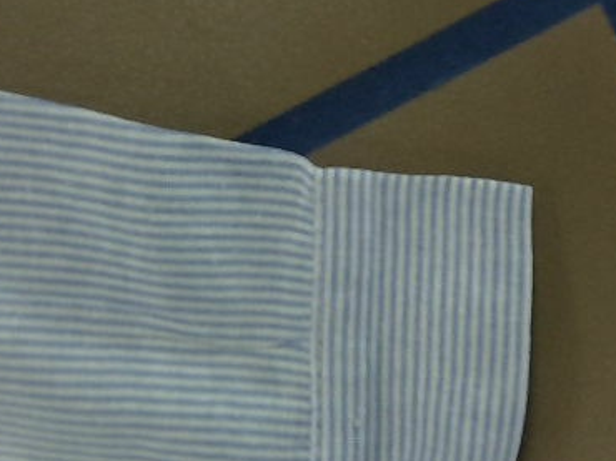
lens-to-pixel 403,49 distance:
15.8 cm
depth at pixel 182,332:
16.4 cm
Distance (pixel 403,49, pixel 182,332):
7.5 cm
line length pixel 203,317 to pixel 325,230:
3.1 cm
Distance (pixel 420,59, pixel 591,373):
7.6 cm
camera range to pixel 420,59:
15.8 cm
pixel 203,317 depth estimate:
16.4 cm
